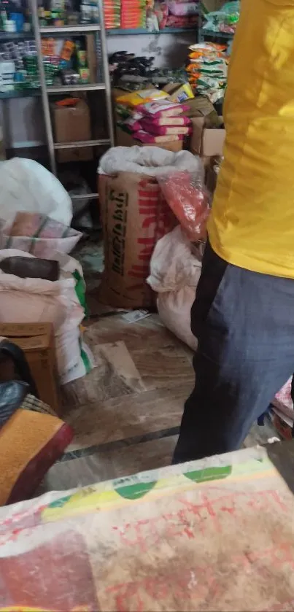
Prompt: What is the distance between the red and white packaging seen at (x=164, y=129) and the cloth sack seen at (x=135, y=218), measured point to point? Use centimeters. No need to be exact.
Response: about 63 cm

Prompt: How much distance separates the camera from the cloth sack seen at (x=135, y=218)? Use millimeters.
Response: about 3909 mm

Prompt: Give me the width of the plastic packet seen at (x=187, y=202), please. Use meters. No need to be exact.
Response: about 0.19 m

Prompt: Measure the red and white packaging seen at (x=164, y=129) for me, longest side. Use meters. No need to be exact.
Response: about 0.26 m

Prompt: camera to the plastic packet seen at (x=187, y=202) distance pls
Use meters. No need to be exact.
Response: about 3.77 m

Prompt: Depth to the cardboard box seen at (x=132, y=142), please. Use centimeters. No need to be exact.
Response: about 456 cm

